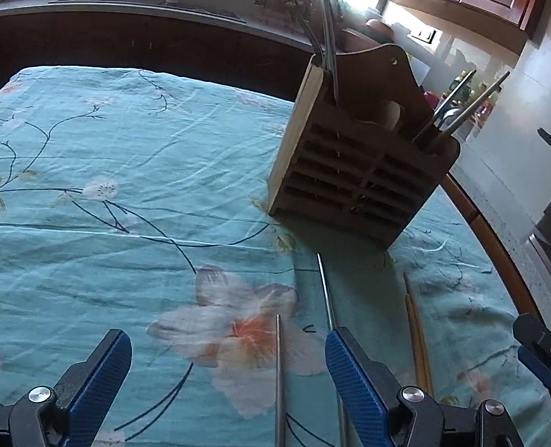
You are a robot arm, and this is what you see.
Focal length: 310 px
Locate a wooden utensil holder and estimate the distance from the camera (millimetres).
column 357, row 170, 259 mm
